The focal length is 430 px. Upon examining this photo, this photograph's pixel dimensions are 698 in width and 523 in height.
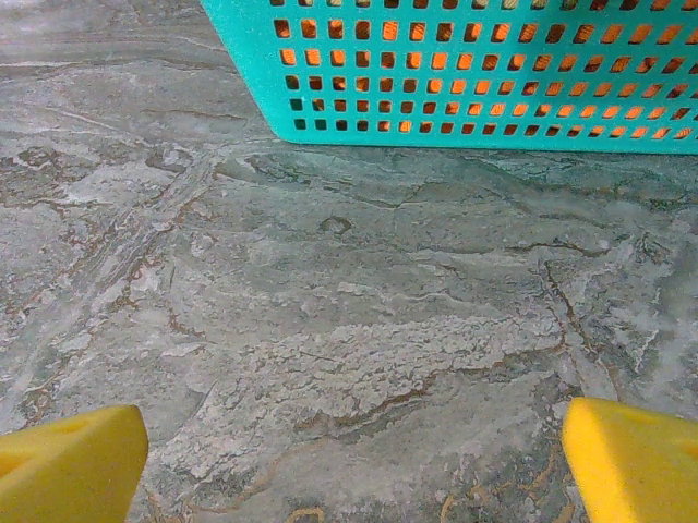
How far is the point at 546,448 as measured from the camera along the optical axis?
0.14 m

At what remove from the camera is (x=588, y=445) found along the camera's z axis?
8.6cm

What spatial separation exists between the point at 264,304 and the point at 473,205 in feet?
0.37

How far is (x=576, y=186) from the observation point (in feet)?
0.71

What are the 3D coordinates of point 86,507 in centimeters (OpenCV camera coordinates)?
(-4.7, 4.4, 7.5)

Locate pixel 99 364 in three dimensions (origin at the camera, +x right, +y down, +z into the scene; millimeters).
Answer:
(-96, 39, 162)

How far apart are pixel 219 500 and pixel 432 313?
0.332 feet

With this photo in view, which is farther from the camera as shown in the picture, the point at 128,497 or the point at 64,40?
the point at 64,40

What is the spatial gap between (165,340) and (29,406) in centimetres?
5.0

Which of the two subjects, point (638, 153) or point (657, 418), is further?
point (638, 153)

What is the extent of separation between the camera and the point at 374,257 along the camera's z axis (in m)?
0.19

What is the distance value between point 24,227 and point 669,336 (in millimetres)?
290

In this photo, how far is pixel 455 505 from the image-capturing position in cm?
13.3

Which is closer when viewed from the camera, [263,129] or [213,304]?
[213,304]

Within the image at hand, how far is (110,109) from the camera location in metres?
0.26

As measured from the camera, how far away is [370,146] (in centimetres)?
23.7

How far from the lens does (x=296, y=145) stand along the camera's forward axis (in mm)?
239

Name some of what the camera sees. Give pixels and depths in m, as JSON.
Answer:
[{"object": "teal perforated plastic basket", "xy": [249, 44], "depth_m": 0.174}]
